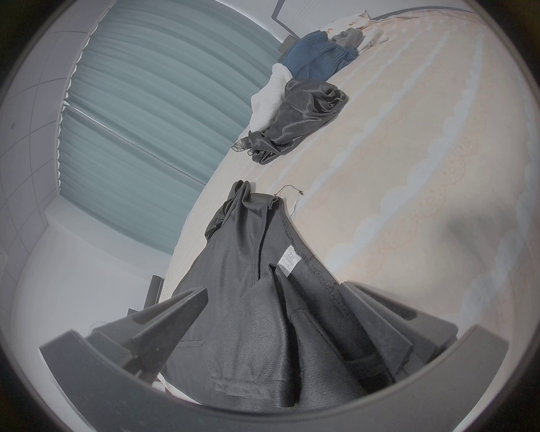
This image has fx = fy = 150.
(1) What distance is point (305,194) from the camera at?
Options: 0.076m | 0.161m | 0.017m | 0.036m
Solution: 0.161m
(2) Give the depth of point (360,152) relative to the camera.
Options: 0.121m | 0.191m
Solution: 0.121m
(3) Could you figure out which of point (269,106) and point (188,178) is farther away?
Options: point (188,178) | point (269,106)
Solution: point (188,178)
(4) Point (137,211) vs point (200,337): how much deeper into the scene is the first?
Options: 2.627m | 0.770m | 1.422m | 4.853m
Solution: 1.422m
